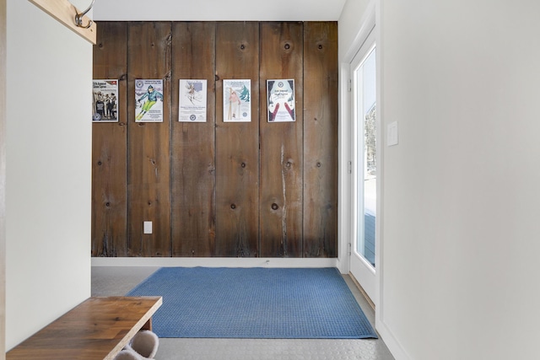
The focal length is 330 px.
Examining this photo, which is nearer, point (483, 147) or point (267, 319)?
point (483, 147)

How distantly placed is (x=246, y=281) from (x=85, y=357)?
1623 mm

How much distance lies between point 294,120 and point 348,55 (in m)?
0.72

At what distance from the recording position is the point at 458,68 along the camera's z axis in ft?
3.32

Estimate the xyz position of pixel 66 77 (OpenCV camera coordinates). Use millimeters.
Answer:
(-842, -425, 1374)

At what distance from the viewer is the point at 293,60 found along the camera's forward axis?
3.06 metres

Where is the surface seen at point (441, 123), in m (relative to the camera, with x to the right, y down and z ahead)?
(0.58, -0.19, 1.12)

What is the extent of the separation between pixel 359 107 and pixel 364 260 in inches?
47.7

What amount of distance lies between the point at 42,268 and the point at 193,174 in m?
1.87

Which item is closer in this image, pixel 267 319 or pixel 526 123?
pixel 526 123

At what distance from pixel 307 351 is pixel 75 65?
5.48ft

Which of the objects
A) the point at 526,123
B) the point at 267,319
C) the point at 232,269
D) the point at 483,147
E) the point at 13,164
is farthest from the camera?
the point at 232,269

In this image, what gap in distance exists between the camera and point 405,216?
1.42 meters

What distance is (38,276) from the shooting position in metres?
1.23

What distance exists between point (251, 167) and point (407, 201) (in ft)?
6.01

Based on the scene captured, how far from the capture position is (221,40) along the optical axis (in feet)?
10.1

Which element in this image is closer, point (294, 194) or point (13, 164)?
point (13, 164)

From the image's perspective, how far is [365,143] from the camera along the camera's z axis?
254cm

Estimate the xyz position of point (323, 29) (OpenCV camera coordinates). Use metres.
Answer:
(0.49, -1.39, 3.07)

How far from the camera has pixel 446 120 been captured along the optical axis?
1.08 m

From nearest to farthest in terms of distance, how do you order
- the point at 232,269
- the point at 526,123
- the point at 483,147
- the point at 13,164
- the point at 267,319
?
the point at 526,123
the point at 483,147
the point at 13,164
the point at 267,319
the point at 232,269

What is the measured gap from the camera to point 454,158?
104cm

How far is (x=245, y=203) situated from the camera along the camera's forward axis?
3.08 metres
